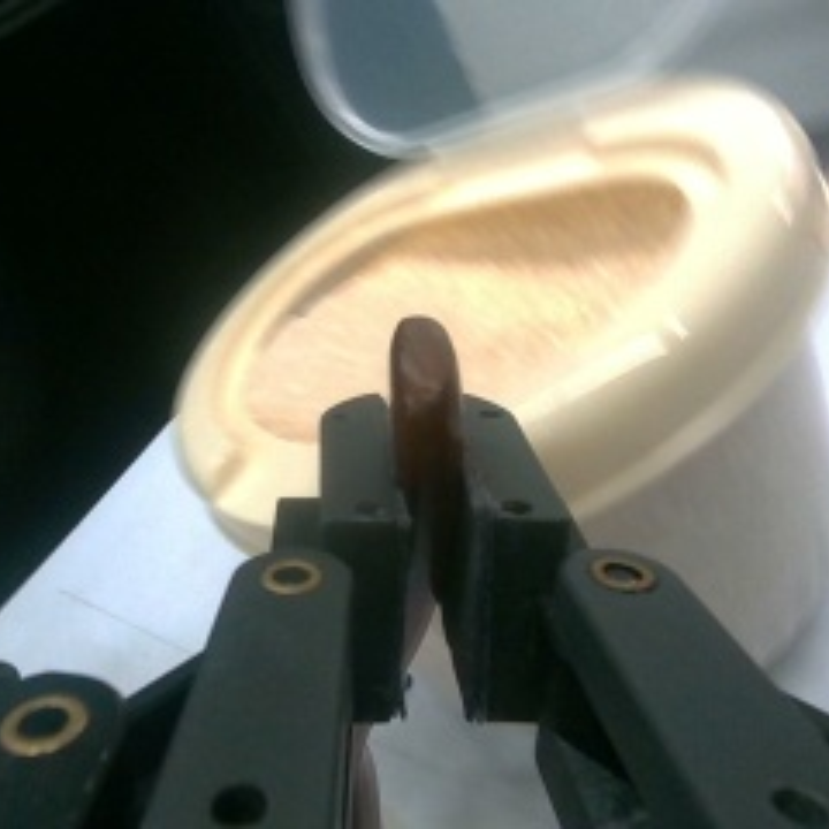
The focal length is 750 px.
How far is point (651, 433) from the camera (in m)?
0.15
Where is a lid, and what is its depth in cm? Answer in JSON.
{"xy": [423, 67], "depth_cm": 164.5}
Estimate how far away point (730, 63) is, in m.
1.59
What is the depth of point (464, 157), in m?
0.27
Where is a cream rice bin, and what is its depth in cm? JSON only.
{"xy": [606, 240], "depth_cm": 24.1}
